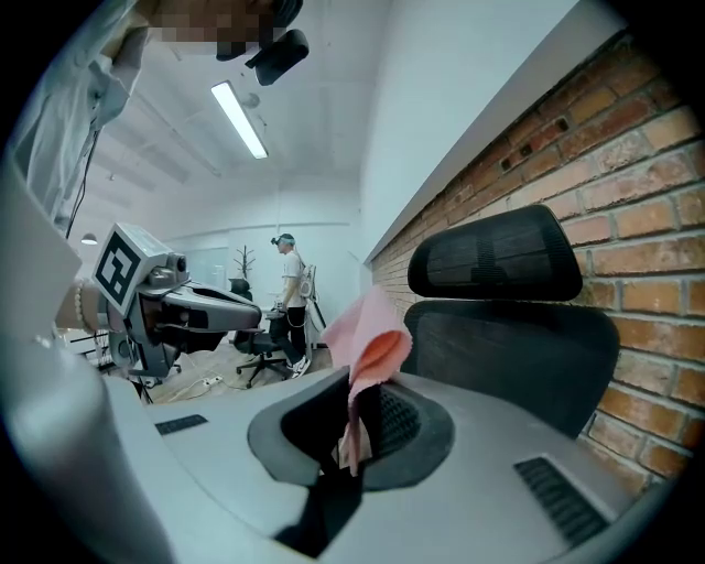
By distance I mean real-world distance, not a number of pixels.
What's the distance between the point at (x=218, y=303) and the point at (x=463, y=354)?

49.4 centimeters

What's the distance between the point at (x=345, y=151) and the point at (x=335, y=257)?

192.4 centimeters

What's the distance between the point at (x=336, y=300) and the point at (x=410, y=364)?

250.5 centimeters

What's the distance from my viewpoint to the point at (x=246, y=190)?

283.8 centimeters

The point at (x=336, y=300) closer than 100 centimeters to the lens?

no

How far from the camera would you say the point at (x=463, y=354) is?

35.7 centimeters

